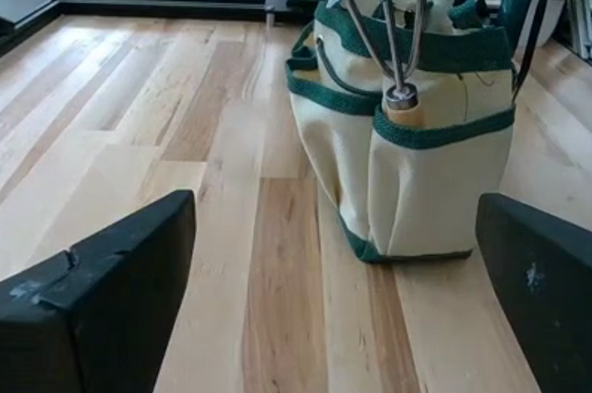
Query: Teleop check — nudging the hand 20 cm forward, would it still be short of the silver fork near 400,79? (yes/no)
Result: no
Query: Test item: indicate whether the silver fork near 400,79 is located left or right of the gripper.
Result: right
